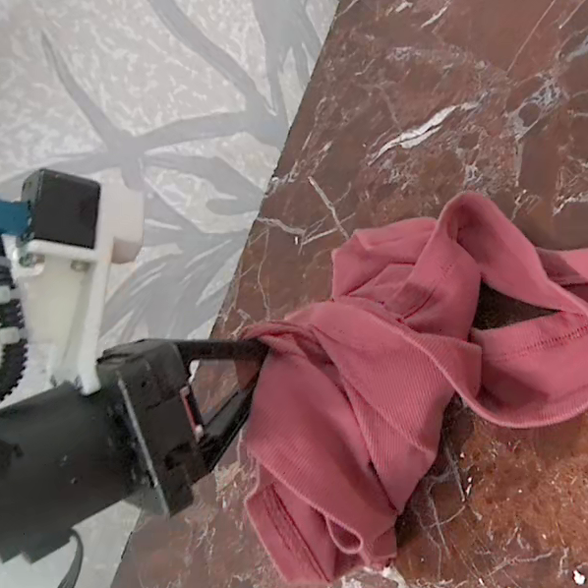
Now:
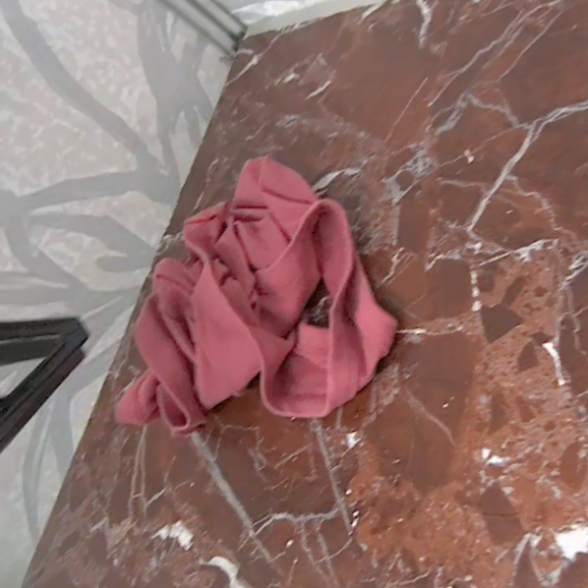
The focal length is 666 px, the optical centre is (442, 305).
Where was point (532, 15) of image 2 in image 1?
out of view
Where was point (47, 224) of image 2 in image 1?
[161, 165]
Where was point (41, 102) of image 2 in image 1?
[155, 40]
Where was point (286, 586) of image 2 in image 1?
[393, 549]
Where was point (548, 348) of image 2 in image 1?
out of view
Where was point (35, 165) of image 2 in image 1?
[149, 104]
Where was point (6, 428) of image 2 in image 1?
moved
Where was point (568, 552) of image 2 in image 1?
out of view
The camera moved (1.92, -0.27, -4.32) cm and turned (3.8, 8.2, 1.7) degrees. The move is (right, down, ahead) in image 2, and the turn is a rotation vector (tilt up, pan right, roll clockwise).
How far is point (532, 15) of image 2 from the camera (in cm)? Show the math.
Match in image 1: out of view, so can't triangulate
Estimated depth ≈ 48.6 cm
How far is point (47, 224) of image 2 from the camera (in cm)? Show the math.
Match in image 1: (161, 165)
Lens distortion: small, but non-square pixels can throw off triangulation
Estimated depth ≈ 70.8 cm
